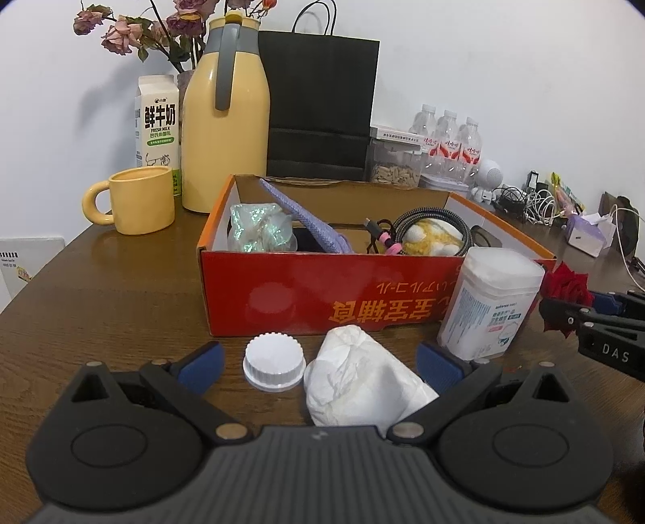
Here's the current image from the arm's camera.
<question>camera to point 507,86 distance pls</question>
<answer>Around 58.5 cm</answer>
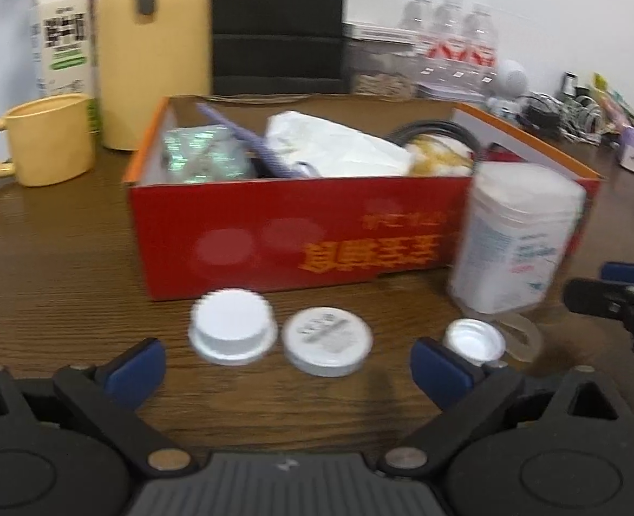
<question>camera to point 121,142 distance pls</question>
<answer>Around 40.5 cm</answer>
